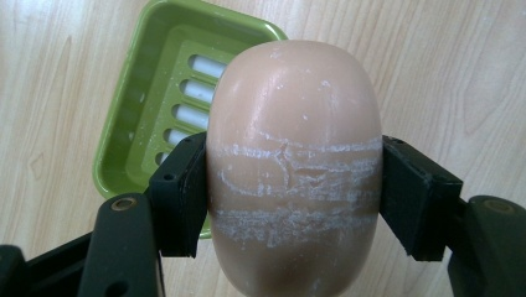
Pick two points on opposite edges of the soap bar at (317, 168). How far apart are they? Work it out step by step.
Physical size ≈ 4.8 cm
Edge pixels: (207, 168), (381, 168)
Size in the image = 381 - 207 = 174 px
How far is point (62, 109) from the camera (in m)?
0.20
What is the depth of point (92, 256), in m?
0.05
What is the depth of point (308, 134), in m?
0.07
